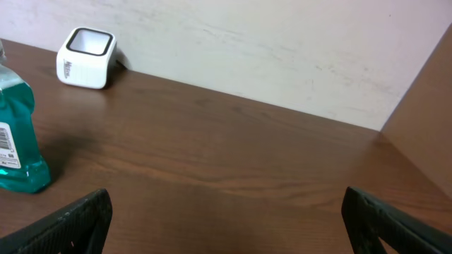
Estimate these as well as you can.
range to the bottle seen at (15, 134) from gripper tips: 21 cm
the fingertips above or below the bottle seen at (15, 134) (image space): below
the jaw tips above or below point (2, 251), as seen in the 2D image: above
